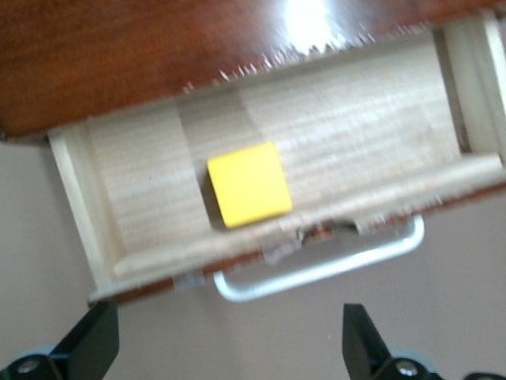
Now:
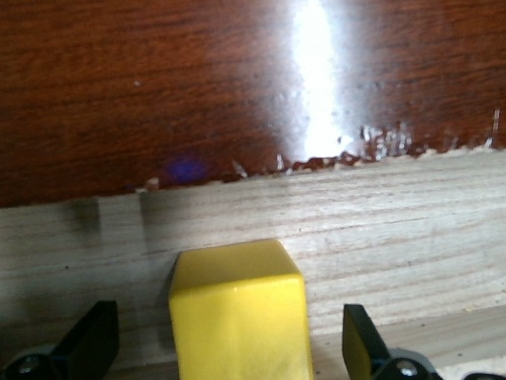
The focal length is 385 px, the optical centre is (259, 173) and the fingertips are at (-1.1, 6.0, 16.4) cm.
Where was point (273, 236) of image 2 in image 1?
[264, 141]
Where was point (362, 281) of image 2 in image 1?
[324, 164]
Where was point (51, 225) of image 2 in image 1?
[137, 154]
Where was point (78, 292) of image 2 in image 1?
[158, 190]
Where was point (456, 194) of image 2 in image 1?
[374, 101]
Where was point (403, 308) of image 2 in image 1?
[355, 178]
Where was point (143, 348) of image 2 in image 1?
[199, 220]
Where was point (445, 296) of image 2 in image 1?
[381, 167]
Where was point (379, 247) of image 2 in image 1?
[331, 142]
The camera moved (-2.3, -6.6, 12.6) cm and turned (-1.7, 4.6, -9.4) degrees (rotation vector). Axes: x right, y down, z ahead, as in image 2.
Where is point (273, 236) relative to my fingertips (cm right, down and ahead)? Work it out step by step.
In image 1: (264, 141)
Lens distortion: small
With the camera's turn undone = (264, 141) rotated by (1.7, -4.6, 9.4) degrees = (239, 128)
Parallax in y = 128 - 236 = -108 px
Pixels from centre = 128 - 173 = -45 px
Depth = (focal length * move down - pixels from centre * move ahead) / parallax = (385 * (-6.6) - (-45) * 12.6) / (-108) = (-2541 - (-567)) / (-108) = -1974 / (-108) = 18.3 cm
Right of the camera = (x - centre x) * depth / focal length = (273 - 259) * 18.3 / 385 = 0.7 cm
Down from the camera = (y - centre y) * depth / focal length = (236 - 173) * 18.3 / 385 = 3.0 cm
Offset = (right, down, depth) - fingertips = (0.7, 3.0, 18.3) - (-1.1, 6.0, 16.4) = (1.8, -3.0, 1.9) cm
If I closed now, would that point be between the fingertips? no
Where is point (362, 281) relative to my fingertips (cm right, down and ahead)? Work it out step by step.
In image 1: (324, 164)
Lens distortion: small
With the camera's turn undone = (324, 164) rotated by (1.7, -4.6, 9.4) degrees = (294, 161)
Parallax in y = 161 - 281 = -120 px
Pixels from centre = 161 - 173 = -12 px
Depth = (focal length * move down - pixels from centre * move ahead) / parallax = (385 * (-6.6) - (-12) * 12.6) / (-120) = (-2541 - (-151.2)) / (-120) = -2389.8 / (-120) = 19.9 cm
Right of the camera = (x - centre x) * depth / focal length = (362 - 259) * 19.9 / 385 = 5.3 cm
Down from the camera = (y - centre y) * depth / focal length = (281 - 173) * 19.9 / 385 = 5.6 cm
Offset = (right, down, depth) - fingertips = (5.3, 5.6, 19.9) - (-1.1, 6.0, 16.4) = (6.4, -0.4, 3.5) cm
If I closed now, would that point be between the fingertips? no
